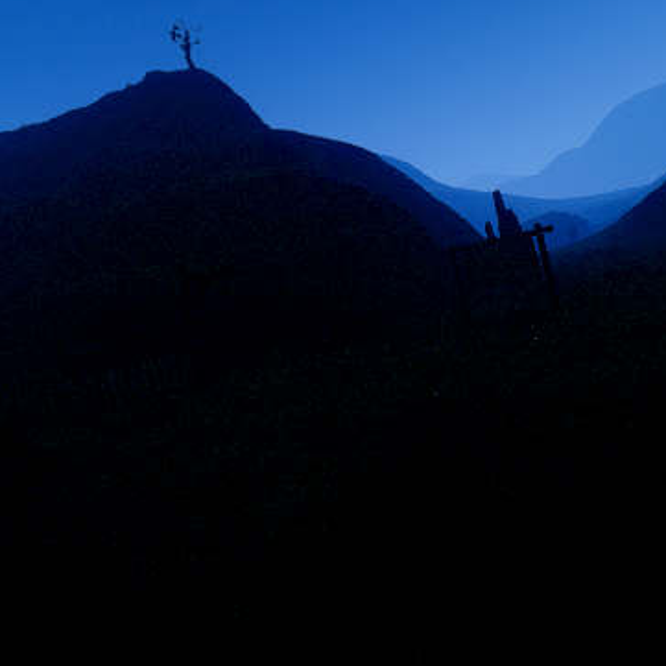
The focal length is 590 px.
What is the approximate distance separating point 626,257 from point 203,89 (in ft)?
101

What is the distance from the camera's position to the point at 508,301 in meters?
19.5

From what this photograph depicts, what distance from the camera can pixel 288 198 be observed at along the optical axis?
23273 mm

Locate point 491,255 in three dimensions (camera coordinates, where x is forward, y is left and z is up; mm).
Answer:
(16052, -4275, 2110)

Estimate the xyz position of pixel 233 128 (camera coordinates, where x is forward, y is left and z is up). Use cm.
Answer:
(3927, 687, 1406)

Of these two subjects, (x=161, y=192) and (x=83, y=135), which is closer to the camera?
(x=161, y=192)

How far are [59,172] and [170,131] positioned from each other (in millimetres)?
7742

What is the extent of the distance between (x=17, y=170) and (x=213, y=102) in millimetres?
14349

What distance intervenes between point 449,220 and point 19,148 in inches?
1270

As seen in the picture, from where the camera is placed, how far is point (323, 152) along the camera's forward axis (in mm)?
38521

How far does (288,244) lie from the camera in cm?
1992

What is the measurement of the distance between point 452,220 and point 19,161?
30746 mm

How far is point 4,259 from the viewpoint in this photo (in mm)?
24484

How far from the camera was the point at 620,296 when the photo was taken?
1496 centimetres

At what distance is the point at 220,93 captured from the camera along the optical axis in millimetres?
42942

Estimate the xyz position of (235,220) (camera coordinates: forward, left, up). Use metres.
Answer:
(22.06, 3.74, 4.28)

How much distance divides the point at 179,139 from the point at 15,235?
53.8ft

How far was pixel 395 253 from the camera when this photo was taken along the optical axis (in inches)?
861

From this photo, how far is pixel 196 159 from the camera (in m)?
31.1
